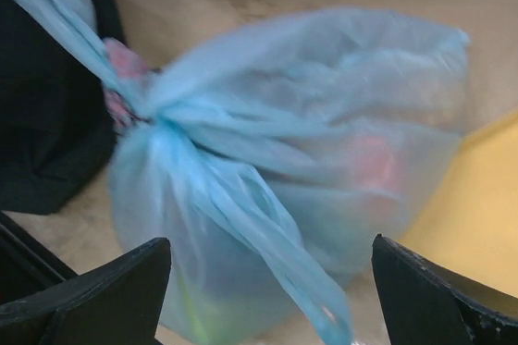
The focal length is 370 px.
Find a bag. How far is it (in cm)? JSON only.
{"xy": [297, 139], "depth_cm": 22.3}
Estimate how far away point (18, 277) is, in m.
0.404
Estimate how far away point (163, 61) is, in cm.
39.7
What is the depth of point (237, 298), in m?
0.244
